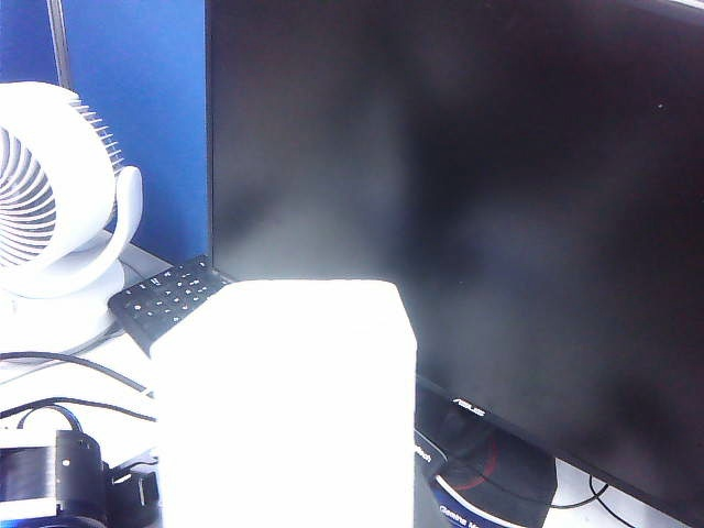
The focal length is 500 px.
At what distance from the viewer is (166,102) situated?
657mm

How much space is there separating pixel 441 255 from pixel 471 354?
0.103 metres

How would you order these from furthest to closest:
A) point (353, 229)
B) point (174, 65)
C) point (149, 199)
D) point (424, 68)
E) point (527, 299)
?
point (149, 199)
point (174, 65)
point (353, 229)
point (527, 299)
point (424, 68)

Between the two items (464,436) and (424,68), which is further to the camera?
(464,436)

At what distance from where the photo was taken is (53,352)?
607mm

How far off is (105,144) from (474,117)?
18.20 inches

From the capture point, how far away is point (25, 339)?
602 mm

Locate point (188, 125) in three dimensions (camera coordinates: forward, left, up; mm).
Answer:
(659, 223, 179)

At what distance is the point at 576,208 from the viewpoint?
0.331 meters

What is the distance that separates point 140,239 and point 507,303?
66.1 centimetres

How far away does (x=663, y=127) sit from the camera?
283 mm

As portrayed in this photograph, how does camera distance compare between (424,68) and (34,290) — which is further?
(34,290)

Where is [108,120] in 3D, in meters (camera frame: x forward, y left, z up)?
(0.730, 0.363, 0.206)

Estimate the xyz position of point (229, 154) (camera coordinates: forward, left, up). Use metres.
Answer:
(0.452, 0.116, 0.097)

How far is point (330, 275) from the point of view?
1.549 ft

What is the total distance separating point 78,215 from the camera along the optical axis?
0.547m

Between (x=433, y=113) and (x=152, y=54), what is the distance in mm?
449

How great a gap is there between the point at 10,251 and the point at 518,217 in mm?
537

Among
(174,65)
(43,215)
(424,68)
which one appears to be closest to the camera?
(424,68)

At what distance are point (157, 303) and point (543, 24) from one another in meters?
0.555

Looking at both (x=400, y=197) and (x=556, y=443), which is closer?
(x=400, y=197)

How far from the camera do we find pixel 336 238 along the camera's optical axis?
444mm

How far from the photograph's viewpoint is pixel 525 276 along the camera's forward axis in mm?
376
